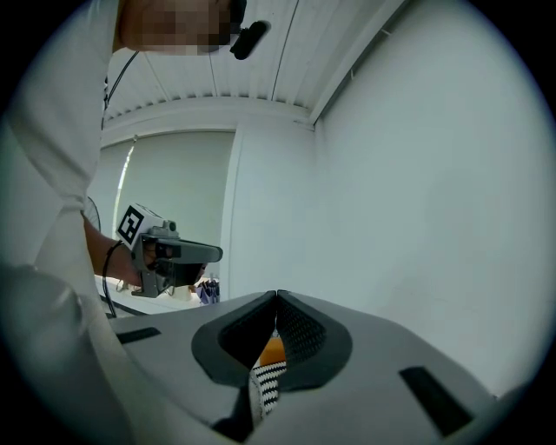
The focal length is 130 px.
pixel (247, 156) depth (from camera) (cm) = 130.9
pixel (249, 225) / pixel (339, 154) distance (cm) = 113.7
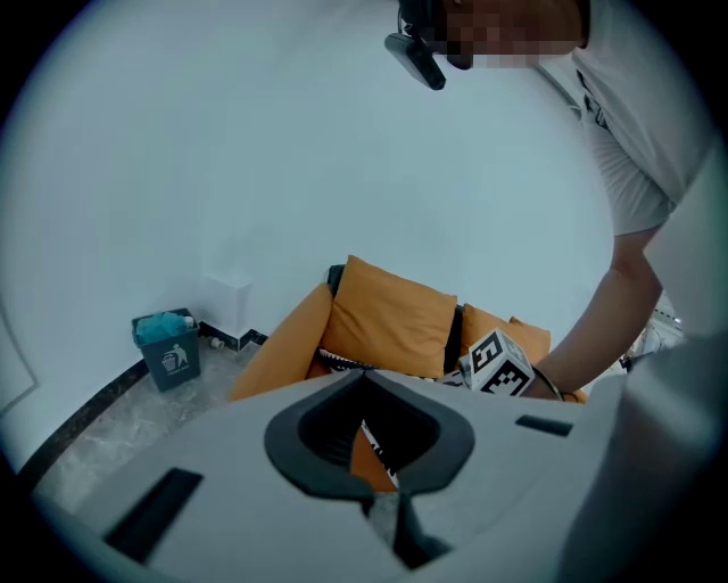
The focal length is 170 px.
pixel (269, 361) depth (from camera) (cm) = 28.7
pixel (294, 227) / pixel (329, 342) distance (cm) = 55.2
